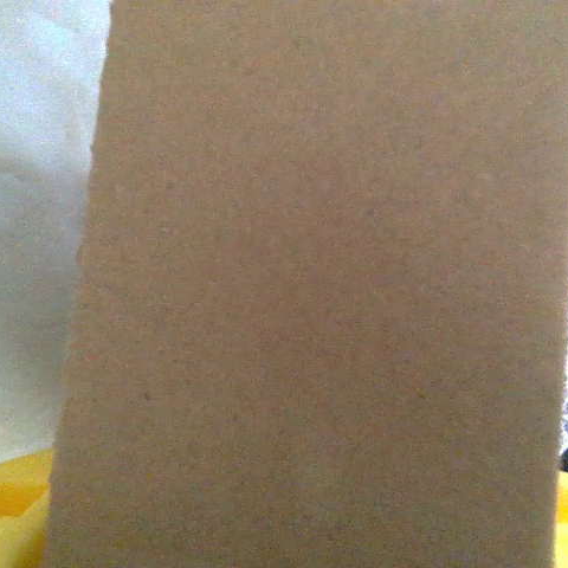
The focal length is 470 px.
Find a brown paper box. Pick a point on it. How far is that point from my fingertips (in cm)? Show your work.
Where the fingertips would meet: at (275, 457), depth ≈ 9.4 cm
Brown paper box: at (315, 369), depth ≈ 4.9 cm
Ahead = object depth - fingertip depth = 4.9 - 9.4 = -4.5 cm
Right of the fingertips ≈ 0.4 cm
Down from the fingertips ≈ -2.6 cm
Straight-line distance = √(ahead² + right² + down²) = √((-4.5)² + 0.4² + (-2.6)²) = 5.2 cm
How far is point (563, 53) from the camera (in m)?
0.048
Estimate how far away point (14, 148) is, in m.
0.092
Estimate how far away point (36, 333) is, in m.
0.100
